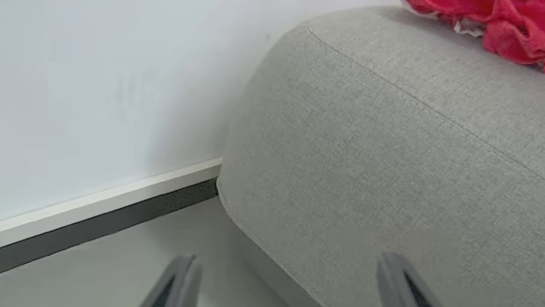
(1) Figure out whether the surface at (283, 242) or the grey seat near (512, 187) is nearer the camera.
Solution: The grey seat near (512, 187).
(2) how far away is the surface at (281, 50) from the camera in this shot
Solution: Around 18 inches.
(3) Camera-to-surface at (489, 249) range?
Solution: Around 12 inches.
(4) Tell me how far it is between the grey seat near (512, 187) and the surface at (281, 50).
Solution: Around 10 inches.
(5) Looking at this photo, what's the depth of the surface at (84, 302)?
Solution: Around 19 inches.
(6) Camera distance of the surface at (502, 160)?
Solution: Around 13 inches.
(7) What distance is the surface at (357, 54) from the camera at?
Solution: Around 16 inches.
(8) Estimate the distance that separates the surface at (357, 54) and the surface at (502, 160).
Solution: Around 6 inches.
